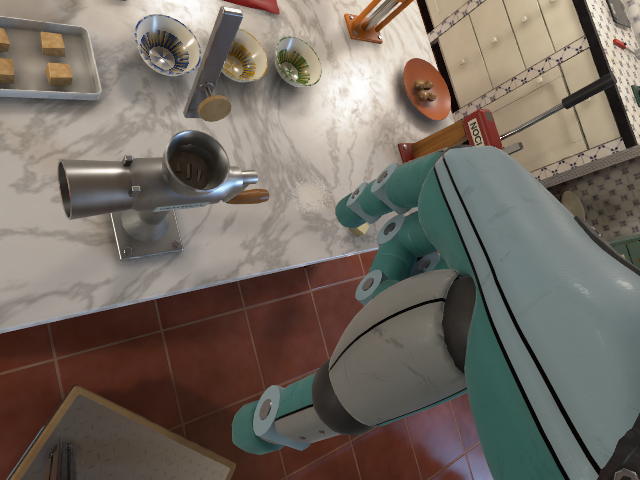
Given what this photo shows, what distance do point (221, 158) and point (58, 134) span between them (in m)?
0.342

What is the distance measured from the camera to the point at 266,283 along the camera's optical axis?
6.031 ft

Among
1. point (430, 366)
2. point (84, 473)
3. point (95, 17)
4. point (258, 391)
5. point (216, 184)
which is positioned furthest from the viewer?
point (258, 391)

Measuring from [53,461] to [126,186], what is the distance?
0.887 meters

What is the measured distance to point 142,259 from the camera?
0.764 m

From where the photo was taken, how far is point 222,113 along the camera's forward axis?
20.19 inches

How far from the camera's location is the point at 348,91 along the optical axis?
1159 mm

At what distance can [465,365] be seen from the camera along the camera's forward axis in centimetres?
9.0

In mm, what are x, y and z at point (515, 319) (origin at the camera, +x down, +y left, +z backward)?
(14, -35, -80)

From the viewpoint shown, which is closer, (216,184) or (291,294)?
(216,184)

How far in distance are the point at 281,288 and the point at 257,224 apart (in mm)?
993

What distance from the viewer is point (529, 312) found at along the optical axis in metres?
0.079

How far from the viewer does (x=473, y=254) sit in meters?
0.099

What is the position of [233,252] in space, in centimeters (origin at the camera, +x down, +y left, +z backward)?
(2.4, 16.8, -86.3)

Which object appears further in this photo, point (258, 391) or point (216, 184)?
point (258, 391)

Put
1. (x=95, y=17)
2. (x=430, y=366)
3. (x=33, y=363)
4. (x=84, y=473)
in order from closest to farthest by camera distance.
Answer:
1. (x=430, y=366)
2. (x=95, y=17)
3. (x=84, y=473)
4. (x=33, y=363)

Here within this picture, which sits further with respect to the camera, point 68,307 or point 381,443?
point 381,443

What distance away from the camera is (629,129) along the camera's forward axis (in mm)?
2112

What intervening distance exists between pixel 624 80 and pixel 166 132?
236.9cm

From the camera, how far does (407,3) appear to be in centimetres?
117.2

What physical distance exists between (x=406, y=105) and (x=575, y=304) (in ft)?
4.229

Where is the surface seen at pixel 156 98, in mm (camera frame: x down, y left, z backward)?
(-270, 312, -851)

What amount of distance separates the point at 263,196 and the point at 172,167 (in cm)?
24.9
